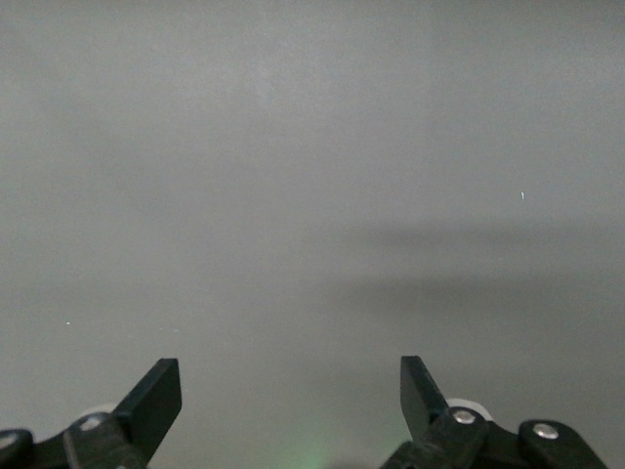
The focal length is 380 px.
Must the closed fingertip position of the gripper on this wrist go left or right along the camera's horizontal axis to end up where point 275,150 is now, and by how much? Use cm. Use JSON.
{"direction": "left", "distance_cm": 4.4}

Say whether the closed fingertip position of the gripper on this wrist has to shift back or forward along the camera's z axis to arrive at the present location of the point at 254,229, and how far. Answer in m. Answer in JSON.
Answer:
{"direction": "forward", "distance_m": 0.383}

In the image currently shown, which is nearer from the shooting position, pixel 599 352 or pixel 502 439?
pixel 502 439

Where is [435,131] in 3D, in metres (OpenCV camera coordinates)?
(0.155, -0.139, 0.489)

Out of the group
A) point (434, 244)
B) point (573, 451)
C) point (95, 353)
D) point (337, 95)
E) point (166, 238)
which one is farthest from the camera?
point (95, 353)

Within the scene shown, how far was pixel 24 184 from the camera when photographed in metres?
0.563

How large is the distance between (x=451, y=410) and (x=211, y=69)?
504 millimetres

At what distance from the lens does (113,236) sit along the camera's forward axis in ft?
1.876

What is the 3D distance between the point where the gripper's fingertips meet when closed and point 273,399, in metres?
0.500

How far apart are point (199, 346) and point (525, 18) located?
0.637m

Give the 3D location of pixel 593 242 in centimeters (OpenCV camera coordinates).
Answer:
(37.4, 0.5, 50.5)

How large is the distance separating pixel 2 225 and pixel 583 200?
845 mm

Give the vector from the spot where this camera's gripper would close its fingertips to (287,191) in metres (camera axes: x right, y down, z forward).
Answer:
(-0.029, -0.127, 0.364)

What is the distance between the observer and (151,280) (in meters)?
0.585

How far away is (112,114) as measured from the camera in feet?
1.720

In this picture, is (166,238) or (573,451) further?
(166,238)

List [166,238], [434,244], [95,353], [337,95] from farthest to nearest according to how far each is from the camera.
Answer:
[95,353], [166,238], [434,244], [337,95]

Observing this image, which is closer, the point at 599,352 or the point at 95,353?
the point at 599,352

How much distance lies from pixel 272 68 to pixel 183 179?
19.7 centimetres

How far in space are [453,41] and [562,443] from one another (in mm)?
482

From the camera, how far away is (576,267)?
0.516 meters

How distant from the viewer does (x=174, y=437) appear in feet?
2.162

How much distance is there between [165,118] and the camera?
51.9 centimetres

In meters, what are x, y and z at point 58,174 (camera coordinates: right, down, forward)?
(-0.380, -0.095, 0.554)

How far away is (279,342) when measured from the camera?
59.1 centimetres

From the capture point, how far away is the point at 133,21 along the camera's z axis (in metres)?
0.491

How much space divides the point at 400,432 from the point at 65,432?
610 mm
